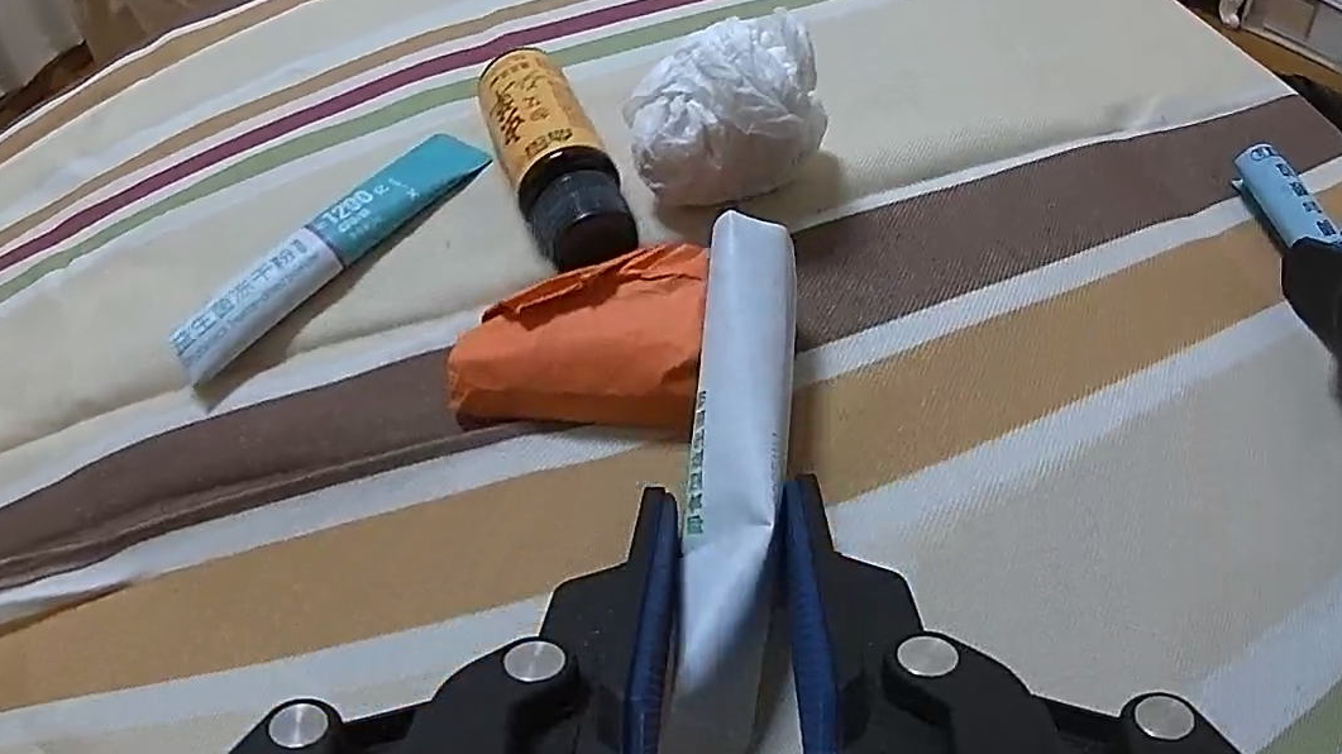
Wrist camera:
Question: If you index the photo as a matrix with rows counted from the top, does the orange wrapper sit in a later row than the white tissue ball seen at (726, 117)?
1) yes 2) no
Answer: 1) yes

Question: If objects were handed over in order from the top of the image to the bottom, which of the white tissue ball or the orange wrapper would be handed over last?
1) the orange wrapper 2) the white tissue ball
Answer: 1) the orange wrapper

